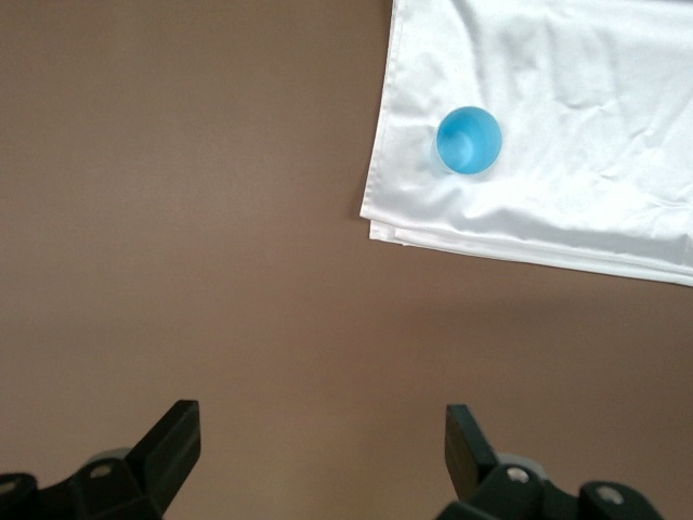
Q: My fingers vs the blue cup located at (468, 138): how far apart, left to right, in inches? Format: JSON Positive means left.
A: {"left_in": -6}
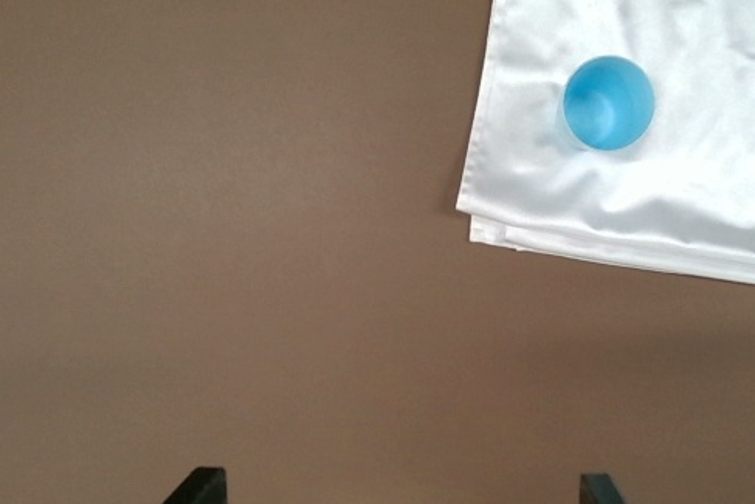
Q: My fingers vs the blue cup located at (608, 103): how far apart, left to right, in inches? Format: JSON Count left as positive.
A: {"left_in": -6}
